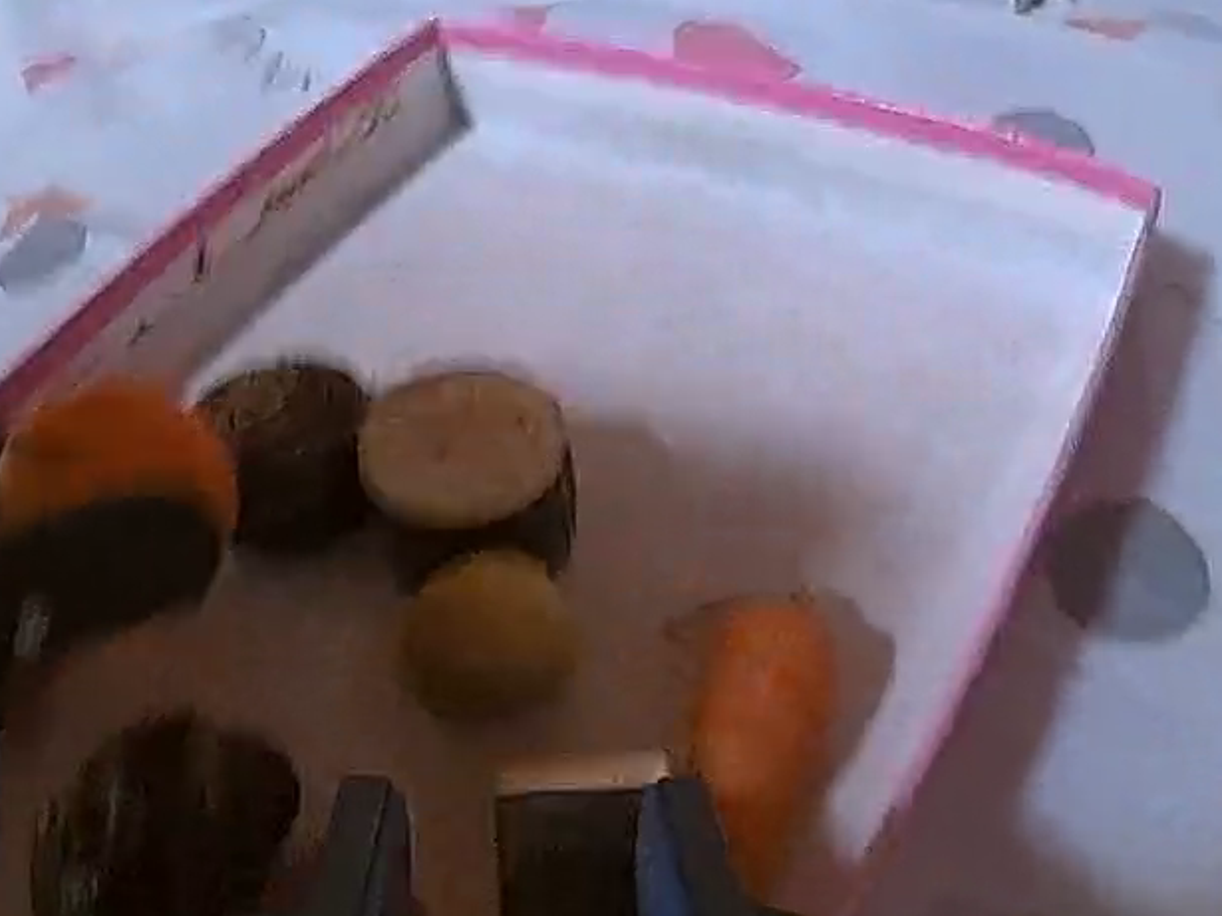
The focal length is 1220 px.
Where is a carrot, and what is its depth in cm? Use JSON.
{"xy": [762, 690], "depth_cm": 17.2}
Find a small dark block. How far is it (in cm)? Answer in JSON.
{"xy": [569, 879], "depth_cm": 13.5}
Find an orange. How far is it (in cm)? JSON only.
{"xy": [112, 452], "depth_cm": 17.0}
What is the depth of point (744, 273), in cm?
25.7
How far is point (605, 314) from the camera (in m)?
0.257
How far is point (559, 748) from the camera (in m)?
0.192
